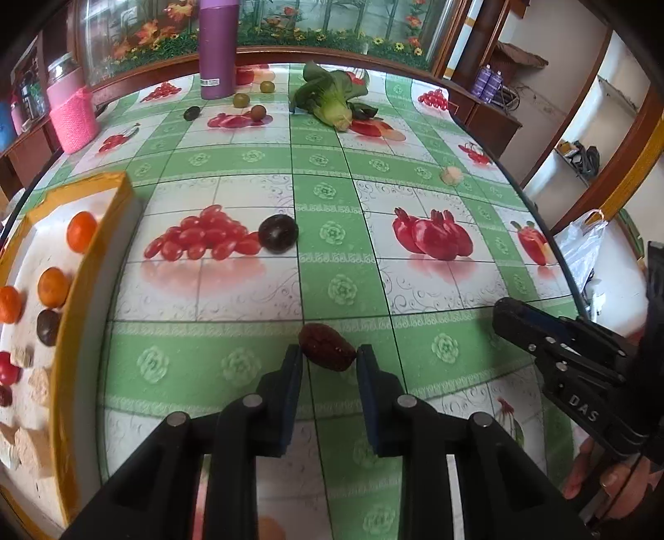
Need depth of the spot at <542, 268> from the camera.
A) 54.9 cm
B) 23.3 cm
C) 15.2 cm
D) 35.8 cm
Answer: B)
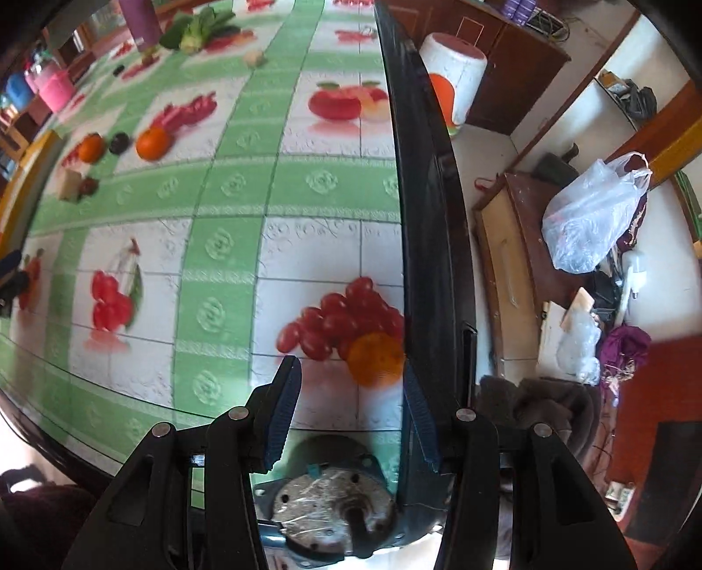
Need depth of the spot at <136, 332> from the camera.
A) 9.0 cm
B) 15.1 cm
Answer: B)
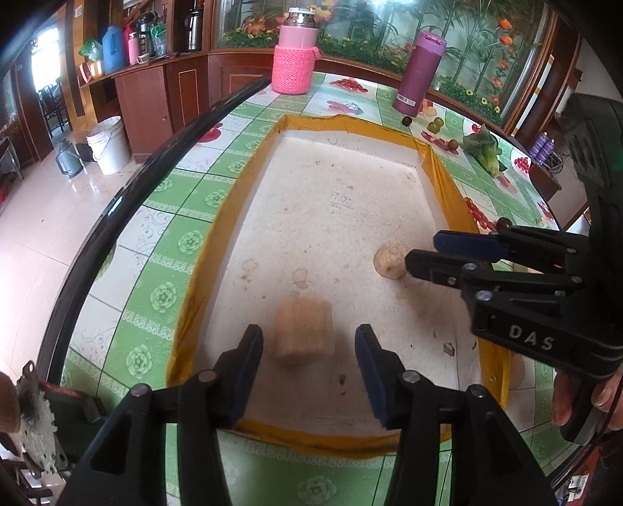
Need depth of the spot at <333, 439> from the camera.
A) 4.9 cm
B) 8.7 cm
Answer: B)
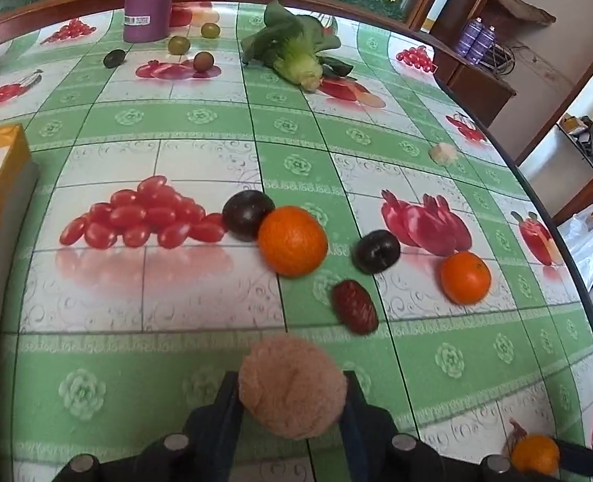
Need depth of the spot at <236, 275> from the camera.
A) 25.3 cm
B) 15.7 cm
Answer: B)
